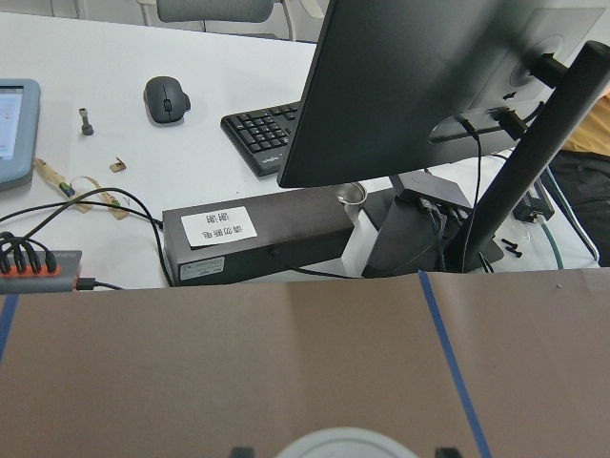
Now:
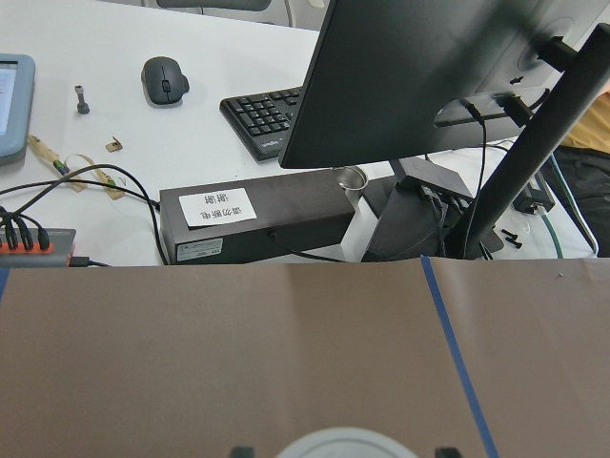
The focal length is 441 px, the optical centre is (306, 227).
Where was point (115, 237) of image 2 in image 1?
[120, 257]
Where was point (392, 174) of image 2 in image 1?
[391, 186]
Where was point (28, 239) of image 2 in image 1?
[35, 262]
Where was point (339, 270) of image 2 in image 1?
[338, 287]
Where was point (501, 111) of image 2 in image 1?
[496, 124]
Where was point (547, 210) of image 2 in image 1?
[547, 218]
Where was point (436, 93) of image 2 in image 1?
[429, 111]
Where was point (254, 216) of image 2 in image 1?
[255, 234]
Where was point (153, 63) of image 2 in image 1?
[155, 83]
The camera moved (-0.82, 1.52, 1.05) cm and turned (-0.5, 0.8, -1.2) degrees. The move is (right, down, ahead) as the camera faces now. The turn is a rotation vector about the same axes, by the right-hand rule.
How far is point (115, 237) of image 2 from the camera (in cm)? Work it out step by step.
Match in image 1: (120, 257)
Lens distortion: small
Without the rotation = (120, 257) rotated by (0.5, -0.8, 1.2) degrees = (112, 249)
Parallax in y = 249 - 237 = 12 px
Pixels from centre = 249 - 227 = 22 px
Depth = (focal length · move down - pixels from centre · move ahead) / parallax = (441 · 1.52 - 22 · 1.05) / 12 = (670.32 - 23.1) / 12 = 647.22 / 12 = 53.9 cm
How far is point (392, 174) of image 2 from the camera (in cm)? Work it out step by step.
Match in image 1: (391, 186)
Lens distortion: small
Without the rotation = (391, 186) rotated by (0.5, -0.8, 1.2) degrees = (386, 184)
Parallax in y = 184 - 174 = 10 px
Pixels from centre = 184 - 227 = -43 px
Depth = (focal length · move down - pixels from centre · move ahead) / parallax = (441 · 1.52 - (-43) · 1.05) / 10 = (670.32 - (-45.15)) / 10 = 715.47 / 10 = 71.5 cm
